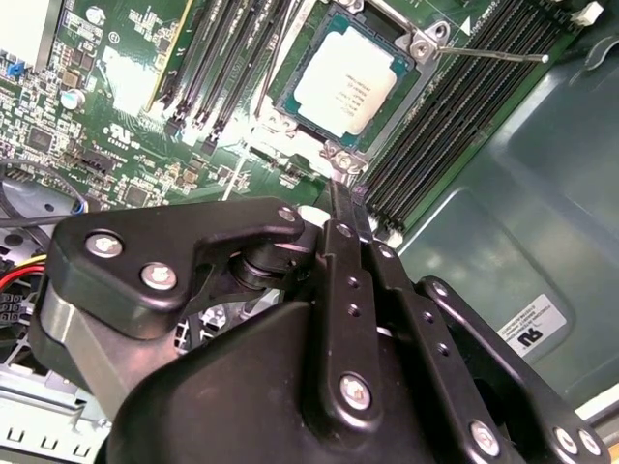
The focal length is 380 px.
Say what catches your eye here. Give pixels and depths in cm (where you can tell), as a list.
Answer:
- thin locking lever (493,53)
- cpu (350,88): 19.7 cm

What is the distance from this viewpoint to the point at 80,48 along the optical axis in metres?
0.19

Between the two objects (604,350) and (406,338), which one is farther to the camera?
(604,350)

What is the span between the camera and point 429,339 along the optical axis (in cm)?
8.5

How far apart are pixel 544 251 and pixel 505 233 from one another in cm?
2.5

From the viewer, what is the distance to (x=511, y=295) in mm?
166

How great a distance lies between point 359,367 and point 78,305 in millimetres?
51

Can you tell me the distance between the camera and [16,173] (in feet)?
0.72

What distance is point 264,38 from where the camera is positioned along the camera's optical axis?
18.9 cm

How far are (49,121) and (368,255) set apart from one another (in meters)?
0.20

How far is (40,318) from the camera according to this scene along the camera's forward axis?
7.5 cm

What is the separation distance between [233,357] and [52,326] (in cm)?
3.7

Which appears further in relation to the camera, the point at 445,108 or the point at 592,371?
the point at 445,108

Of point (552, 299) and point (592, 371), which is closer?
point (592, 371)

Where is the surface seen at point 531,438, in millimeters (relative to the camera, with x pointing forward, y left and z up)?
(81, -48, -45)

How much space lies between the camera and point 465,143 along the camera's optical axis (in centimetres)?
22.1

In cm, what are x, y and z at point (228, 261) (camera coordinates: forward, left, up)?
(11.0, 2.3, -0.9)

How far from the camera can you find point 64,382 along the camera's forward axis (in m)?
0.21
